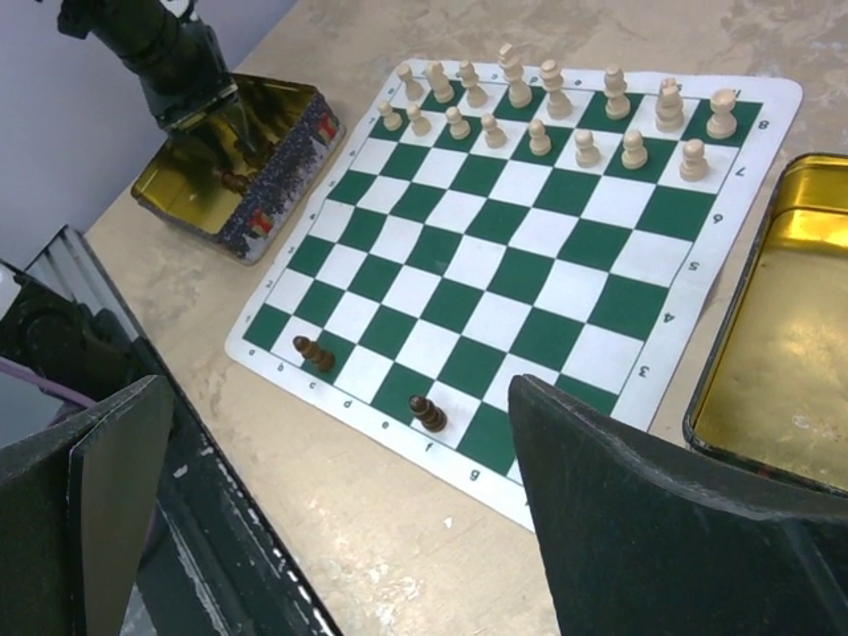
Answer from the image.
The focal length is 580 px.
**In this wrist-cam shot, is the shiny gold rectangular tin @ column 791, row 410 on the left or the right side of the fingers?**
right

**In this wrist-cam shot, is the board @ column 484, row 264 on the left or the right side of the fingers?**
right

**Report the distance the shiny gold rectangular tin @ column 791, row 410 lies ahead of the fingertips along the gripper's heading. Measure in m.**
0.07 metres

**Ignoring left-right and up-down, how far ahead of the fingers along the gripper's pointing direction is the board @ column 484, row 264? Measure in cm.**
22 centimetres

